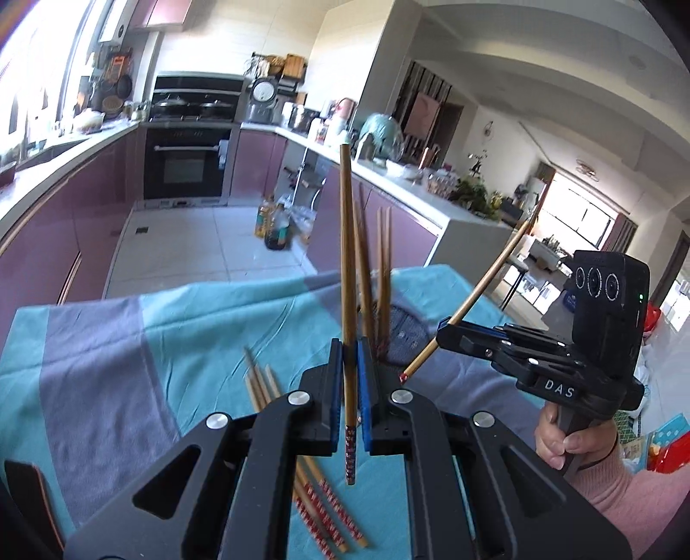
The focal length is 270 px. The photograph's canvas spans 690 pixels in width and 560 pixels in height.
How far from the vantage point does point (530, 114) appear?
285.1cm

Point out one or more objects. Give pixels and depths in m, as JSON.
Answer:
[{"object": "bamboo chopstick", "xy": [347, 267], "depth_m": 0.133}, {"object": "oven", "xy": [186, 168], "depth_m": 1.797}]

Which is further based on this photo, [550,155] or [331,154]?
[550,155]

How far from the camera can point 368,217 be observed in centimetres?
114.0

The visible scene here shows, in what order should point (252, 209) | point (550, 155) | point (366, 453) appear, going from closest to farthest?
point (366, 453), point (252, 209), point (550, 155)

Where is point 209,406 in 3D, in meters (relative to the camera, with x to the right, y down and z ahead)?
(-0.139, 0.129, 0.219)

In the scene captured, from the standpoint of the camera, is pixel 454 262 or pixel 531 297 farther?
pixel 531 297

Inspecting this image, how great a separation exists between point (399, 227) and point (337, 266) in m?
0.517

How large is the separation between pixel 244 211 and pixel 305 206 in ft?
2.627

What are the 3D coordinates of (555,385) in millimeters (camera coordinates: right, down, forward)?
(118, 60, 107)

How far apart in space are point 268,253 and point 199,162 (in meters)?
1.057

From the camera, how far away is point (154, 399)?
0.639 feet

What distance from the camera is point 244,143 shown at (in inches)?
76.61

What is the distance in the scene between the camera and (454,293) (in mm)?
560

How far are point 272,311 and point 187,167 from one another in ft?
7.048

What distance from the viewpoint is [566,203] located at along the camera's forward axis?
4.362 meters

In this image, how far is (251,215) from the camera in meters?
2.219

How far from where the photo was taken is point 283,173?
2.020m
